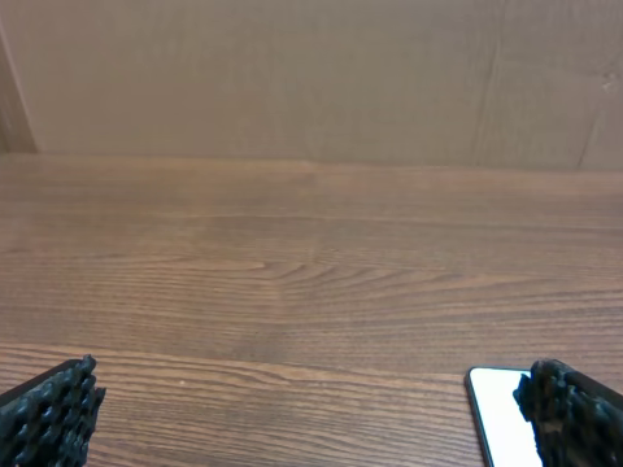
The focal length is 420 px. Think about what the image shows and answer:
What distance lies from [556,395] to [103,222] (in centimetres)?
49.4

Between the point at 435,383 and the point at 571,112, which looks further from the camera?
the point at 571,112

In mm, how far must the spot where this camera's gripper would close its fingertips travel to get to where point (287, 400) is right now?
202

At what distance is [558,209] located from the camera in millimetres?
497

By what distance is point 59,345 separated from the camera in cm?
32.1

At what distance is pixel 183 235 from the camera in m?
0.455

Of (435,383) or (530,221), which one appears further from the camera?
(530,221)

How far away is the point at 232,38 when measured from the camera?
1.796ft

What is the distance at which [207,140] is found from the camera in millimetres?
623

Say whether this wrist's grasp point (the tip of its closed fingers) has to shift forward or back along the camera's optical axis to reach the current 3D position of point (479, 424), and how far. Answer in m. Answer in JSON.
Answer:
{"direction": "forward", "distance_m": 0.170}

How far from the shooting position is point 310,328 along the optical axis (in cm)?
33.7

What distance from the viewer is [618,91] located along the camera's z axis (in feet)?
1.786

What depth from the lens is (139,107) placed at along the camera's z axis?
606mm

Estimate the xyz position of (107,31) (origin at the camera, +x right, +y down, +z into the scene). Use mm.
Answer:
(-276, -272, 557)

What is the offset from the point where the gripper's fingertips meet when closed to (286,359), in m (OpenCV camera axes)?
(-0.015, 0.059, 0.215)

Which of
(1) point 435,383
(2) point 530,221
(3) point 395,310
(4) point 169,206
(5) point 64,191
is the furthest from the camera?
(5) point 64,191

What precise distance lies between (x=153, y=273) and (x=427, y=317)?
253 mm

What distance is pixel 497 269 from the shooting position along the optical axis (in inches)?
15.79

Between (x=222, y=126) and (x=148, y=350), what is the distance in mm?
383

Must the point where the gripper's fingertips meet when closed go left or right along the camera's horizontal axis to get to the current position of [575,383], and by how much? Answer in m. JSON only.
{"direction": "right", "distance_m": 0.055}

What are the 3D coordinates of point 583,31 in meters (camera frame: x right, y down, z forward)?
(0.328, -0.243, 0.514)

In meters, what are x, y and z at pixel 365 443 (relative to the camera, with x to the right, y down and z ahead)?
(0.033, 0.127, 0.256)

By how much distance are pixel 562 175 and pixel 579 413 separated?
58.9 centimetres

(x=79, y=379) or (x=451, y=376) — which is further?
(x=451, y=376)

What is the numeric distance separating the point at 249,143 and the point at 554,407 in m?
0.579

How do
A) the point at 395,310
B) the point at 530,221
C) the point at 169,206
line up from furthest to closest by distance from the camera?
1. the point at 169,206
2. the point at 530,221
3. the point at 395,310

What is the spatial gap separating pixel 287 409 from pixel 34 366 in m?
0.193
